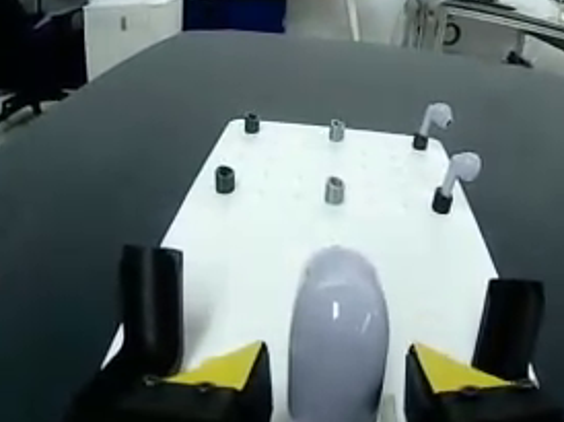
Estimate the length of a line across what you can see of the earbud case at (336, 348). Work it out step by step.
True size ≈ 2.2 cm
Edges: (289, 348), (388, 348)
Size in pixels = 388 - 289 = 99 px
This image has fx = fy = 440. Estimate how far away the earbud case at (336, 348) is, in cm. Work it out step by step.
Depth = focal length · true size / size in pixels = 440 · 2.2 / 99 = 9.8 cm
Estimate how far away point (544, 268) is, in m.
0.22
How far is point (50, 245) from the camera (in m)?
0.18
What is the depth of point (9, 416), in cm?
10.3
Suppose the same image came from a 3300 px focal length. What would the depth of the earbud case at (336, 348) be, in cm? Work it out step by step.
Depth = focal length · true size / size in pixels = 3300 · 2.2 / 99 = 73.3 cm
